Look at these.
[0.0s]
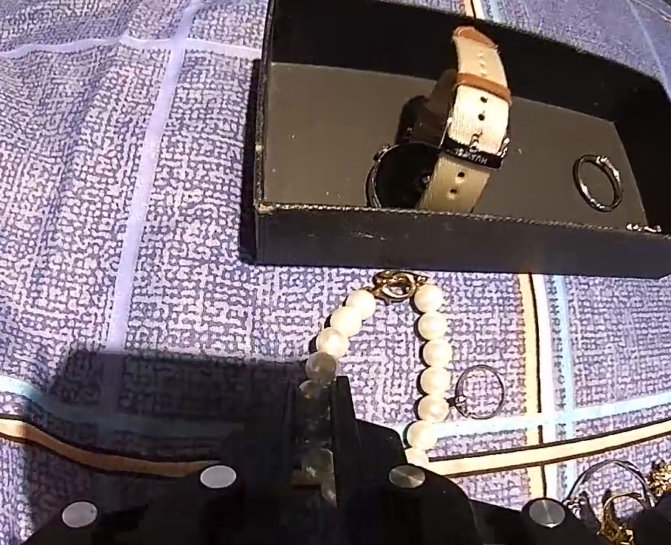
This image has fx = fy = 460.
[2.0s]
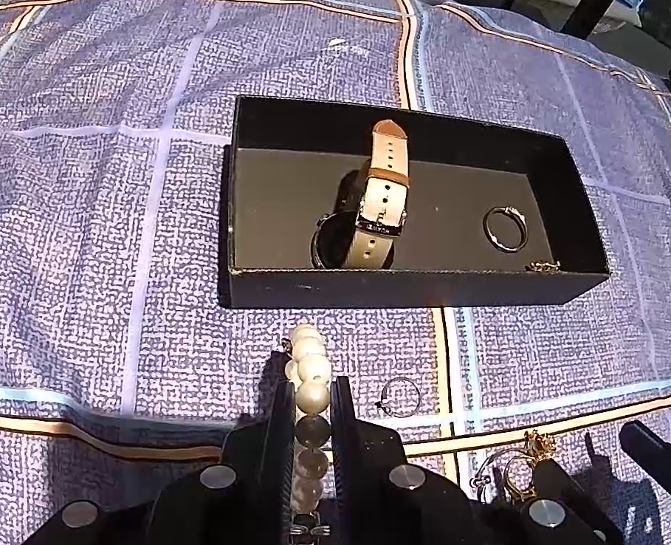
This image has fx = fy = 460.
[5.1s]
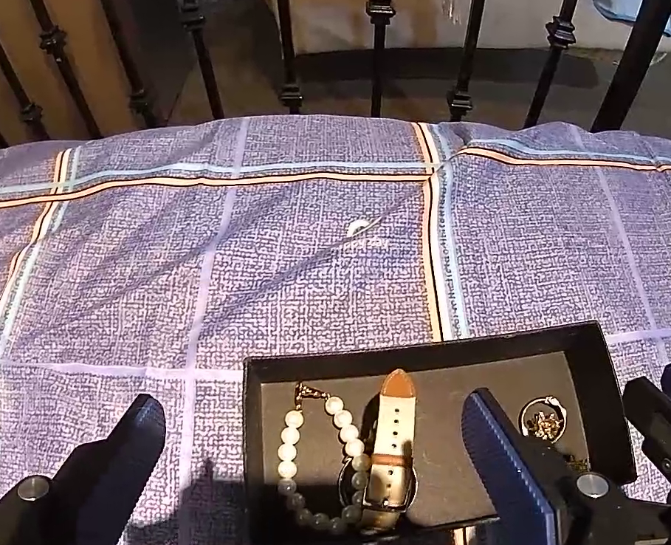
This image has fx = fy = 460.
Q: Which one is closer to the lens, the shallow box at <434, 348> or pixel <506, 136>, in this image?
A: The shallow box at <434, 348>.
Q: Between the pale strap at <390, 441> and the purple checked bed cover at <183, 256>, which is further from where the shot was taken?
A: The purple checked bed cover.
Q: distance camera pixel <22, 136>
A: Roughly 25.7 in.
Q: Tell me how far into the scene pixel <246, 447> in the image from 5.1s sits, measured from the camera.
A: Roughly 7.8 in.
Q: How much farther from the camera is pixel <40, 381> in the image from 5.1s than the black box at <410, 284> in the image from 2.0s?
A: 1.6 in.
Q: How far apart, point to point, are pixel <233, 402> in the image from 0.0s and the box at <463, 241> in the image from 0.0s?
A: Roughly 3.4 in.
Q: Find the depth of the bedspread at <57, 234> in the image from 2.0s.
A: Roughly 7.6 in.
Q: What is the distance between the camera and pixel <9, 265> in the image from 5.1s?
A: Roughly 11.2 in.
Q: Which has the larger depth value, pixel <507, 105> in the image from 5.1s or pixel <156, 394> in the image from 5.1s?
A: Pixel <507, 105> in the image from 5.1s.
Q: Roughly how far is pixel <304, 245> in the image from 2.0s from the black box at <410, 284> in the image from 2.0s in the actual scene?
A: Roughly 2.3 in.
